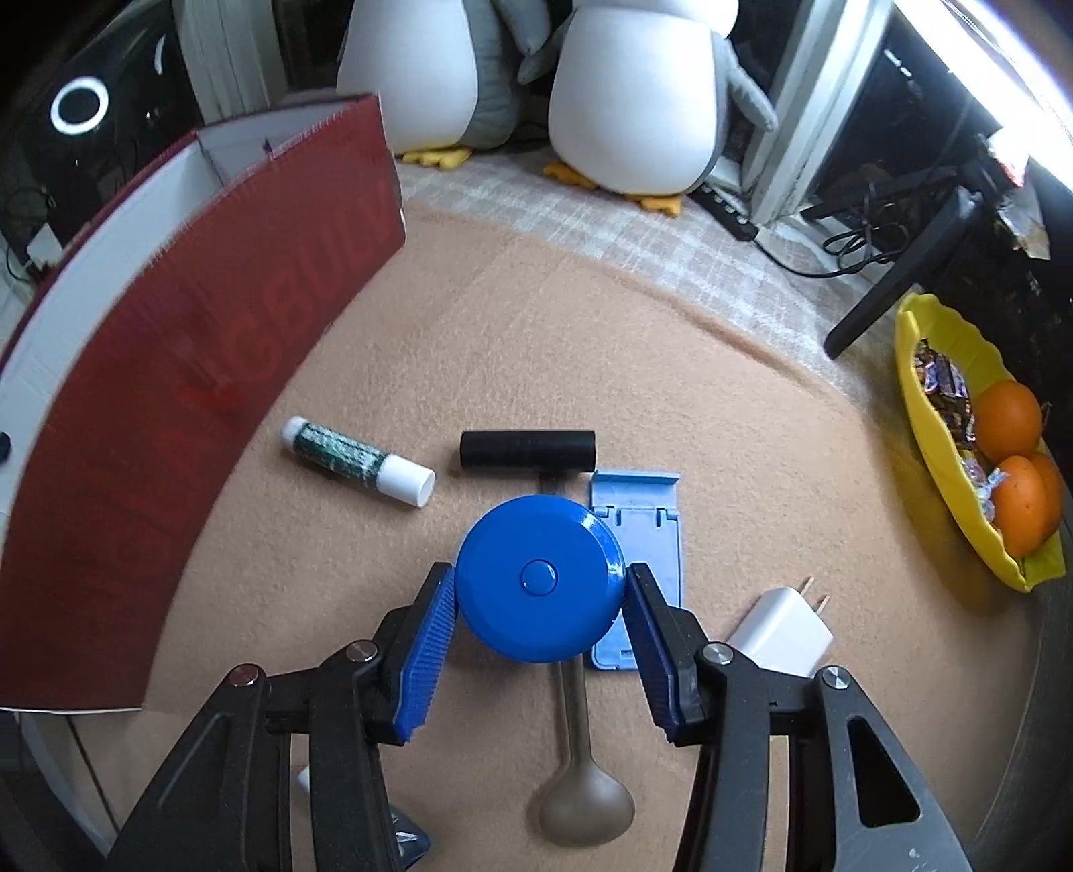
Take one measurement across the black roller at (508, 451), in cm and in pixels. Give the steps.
Physical span ≈ 5.2 cm
Opposite edges: (459, 451), (595, 451)
Apparent span = 595 − 459 = 136 px
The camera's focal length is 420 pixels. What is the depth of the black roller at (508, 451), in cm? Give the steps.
Depth = focal length × physical span / apparent span = 420 × 5.2 / 136 = 16.1 cm
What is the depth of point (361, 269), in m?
0.192
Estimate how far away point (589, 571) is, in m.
0.110
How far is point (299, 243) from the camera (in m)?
0.140
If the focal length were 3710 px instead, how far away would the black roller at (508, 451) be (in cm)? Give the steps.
Depth = focal length × physical span / apparent span = 3710 × 5.2 / 136 = 141.9 cm
